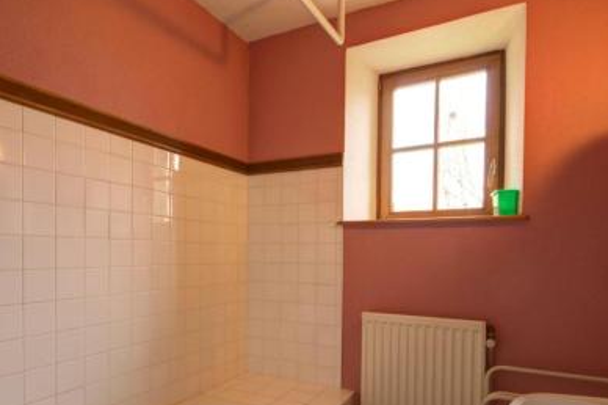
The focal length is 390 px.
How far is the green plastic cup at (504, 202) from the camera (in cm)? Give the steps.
Edge pixels: (492, 202), (520, 202)
Actual span ≈ 11.8 cm
Span in the image = 520 - 492 = 28 px
Distance = focal length * actual span / span in the image = 390 * 11.8 / 28 = 164.4 cm
